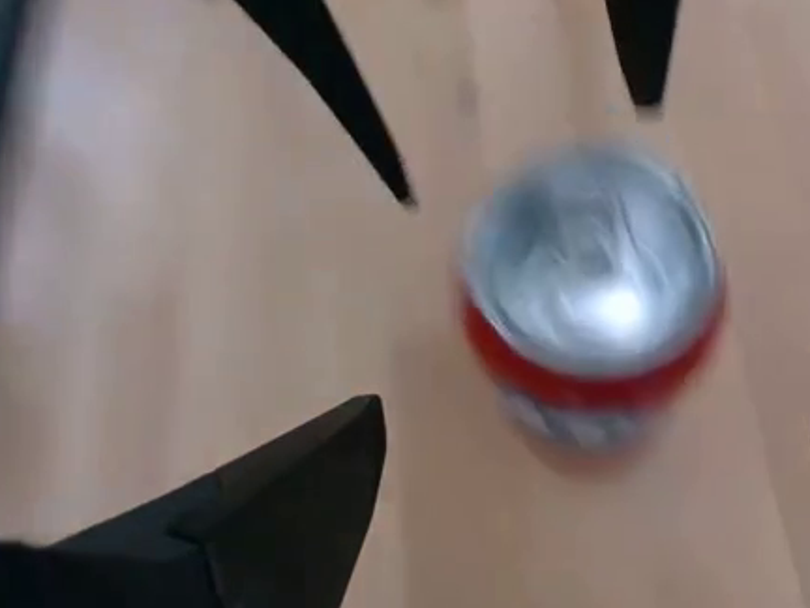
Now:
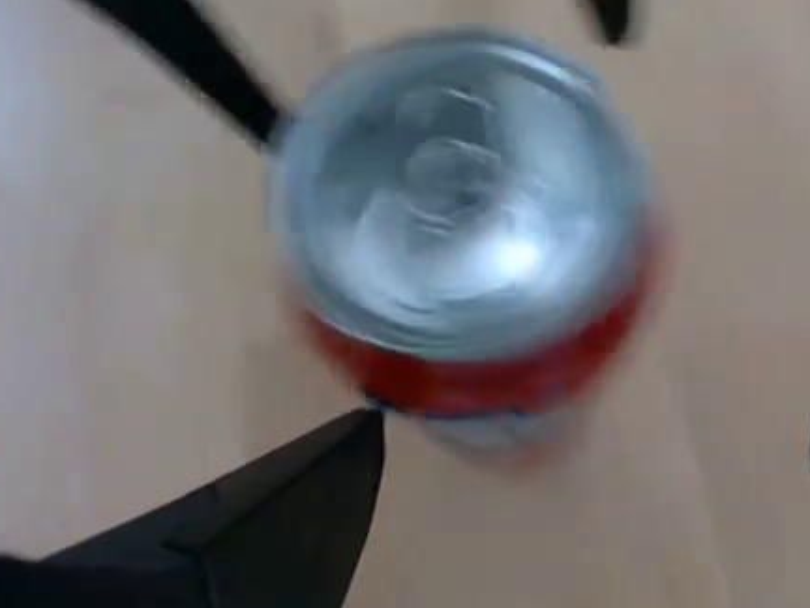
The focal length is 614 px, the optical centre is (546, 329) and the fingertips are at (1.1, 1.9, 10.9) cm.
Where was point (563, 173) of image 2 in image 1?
[661, 247]
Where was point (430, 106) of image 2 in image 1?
[573, 197]
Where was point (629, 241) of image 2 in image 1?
[704, 299]
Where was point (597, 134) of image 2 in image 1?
[687, 224]
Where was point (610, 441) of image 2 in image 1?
[692, 445]
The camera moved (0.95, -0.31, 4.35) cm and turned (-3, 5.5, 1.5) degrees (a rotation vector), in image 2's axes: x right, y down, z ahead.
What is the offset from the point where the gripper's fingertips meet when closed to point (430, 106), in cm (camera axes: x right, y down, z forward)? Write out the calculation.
Same point in image 1: (573, 197)
Lens distortion: small
Corrected for the turn = (573, 197) rotated by (3, -5.5, -1.5) degrees = (510, 163)
Disparity in x = 510 - 430 = 80 px
Pixels from centre = 510 - 546 = -36 px
Depth = (focal length * move right - pixels from centre * move ahead) / disparity = (614 * 0.95 - (-36) * 4.35) / 80 = (583.3 - (-156.6)) / 80 = 739.9 / 80 = 9.2 cm
Right of the camera = (x - centre x) * depth / focal length = (430 - 546) * 9.2 / 614 = -1.7 cm
Down from the camera = (y - centre y) * depth / focal length = (106 - 329) * 9.2 / 614 = -3.3 cm
From the fingertips = (right, down, depth) - fingertips = (-1.7, -3.3, 9.2) - (1.1, 1.9, 10.9) = (-2.8, -5.2, -1.7) cm
Between the fingers? no
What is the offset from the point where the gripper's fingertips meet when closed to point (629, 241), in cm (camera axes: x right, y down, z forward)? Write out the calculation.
Same point in image 1: (704, 299)
Lens distortion: small, but the point shifts too little to triangulate reliably
Depth ≈ 9.3 cm
Right of the camera = (x - centre x) * depth / focal length = (629 - 546) * 9.3 / 614 = 1.3 cm
Down from the camera = (y - centre y) * depth / focal length = (241 - 329) * 9.3 / 614 = -1.3 cm
From the fingertips = (right, down, depth) - fingertips = (1.3, -1.3, 9.3) - (1.1, 1.9, 10.9) = (0.2, -3.2, -1.6) cm
Between the fingers? no
